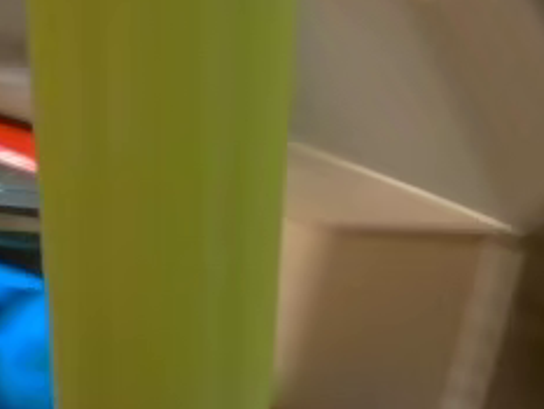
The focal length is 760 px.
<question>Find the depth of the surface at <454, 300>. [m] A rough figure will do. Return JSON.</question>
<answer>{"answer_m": 0.25}</answer>
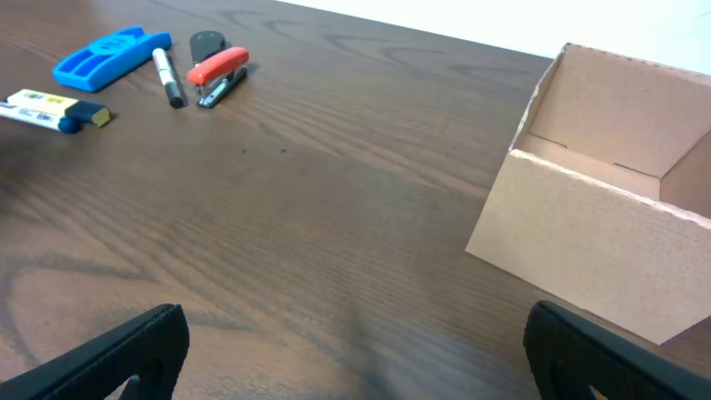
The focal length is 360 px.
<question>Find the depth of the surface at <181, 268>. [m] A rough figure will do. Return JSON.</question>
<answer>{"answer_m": 0.26}</answer>
